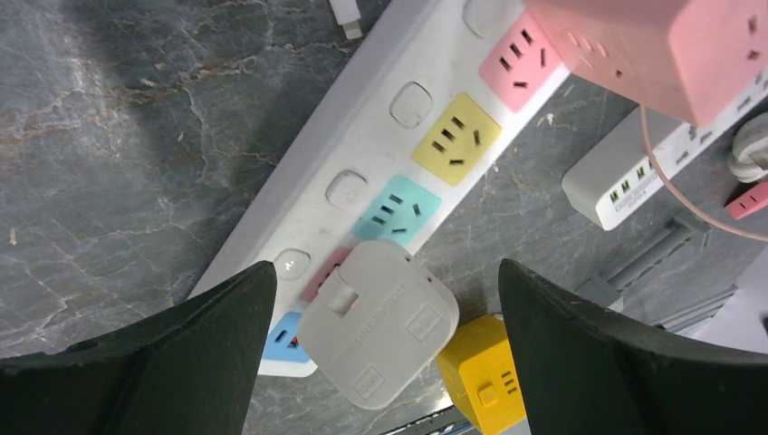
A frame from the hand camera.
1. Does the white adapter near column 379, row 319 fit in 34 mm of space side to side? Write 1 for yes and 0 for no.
0
